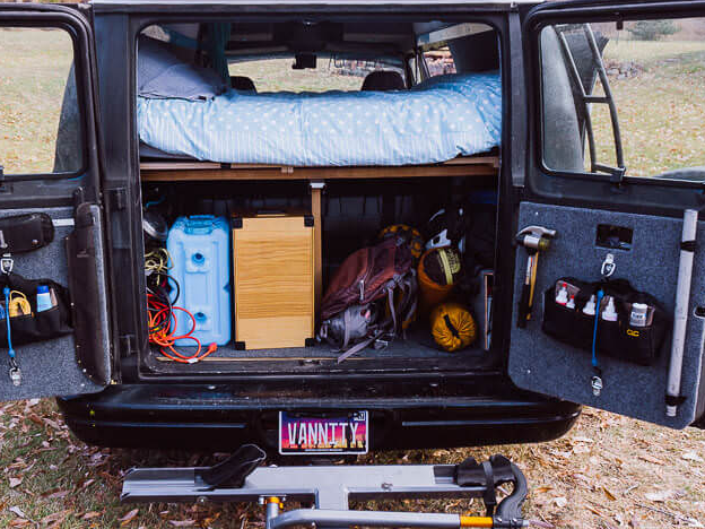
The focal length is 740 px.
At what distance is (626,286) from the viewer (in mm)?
2599

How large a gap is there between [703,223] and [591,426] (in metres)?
1.91

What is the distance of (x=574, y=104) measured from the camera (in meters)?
3.26

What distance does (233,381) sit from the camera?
295 cm

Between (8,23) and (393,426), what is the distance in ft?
6.54

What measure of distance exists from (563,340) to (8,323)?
79.3 inches

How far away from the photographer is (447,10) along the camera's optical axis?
2857 mm

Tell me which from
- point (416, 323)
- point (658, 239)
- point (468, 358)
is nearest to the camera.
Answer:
point (658, 239)

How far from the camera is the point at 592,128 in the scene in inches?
143

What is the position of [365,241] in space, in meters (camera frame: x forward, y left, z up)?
(4.36, -0.07, 0.14)

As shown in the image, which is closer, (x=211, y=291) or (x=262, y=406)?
(x=262, y=406)

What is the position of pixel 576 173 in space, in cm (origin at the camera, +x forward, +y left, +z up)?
(277, -82, 34)

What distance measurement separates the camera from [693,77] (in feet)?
8.39

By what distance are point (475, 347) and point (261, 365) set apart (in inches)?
39.7

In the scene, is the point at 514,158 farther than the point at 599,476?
No

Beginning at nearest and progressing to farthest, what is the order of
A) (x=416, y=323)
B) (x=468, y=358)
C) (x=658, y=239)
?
(x=658, y=239) → (x=468, y=358) → (x=416, y=323)

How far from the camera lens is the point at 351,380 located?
2976 millimetres

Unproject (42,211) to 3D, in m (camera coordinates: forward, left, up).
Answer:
(2.62, 1.12, 0.19)

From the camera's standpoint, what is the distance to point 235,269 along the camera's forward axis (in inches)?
136

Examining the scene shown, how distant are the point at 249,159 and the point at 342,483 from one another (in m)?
1.41

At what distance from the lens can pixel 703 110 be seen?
2557 millimetres

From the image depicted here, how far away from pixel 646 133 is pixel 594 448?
3402 millimetres
